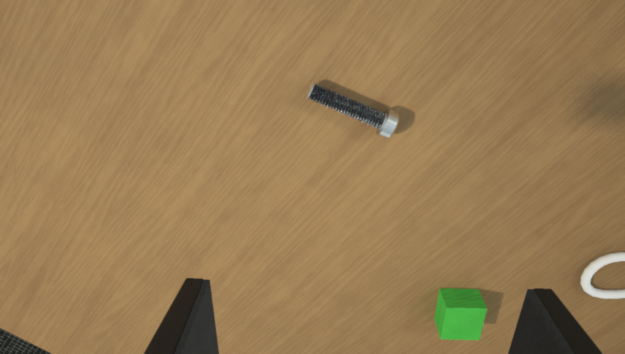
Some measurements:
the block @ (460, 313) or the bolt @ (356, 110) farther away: The block
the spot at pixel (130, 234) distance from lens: 34 centimeters
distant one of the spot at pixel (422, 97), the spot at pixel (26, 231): The spot at pixel (26, 231)
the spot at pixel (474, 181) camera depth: 31 centimeters
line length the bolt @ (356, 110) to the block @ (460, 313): 18 centimeters
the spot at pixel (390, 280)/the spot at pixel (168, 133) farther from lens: The spot at pixel (390, 280)
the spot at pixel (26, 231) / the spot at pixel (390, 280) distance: 30 centimeters
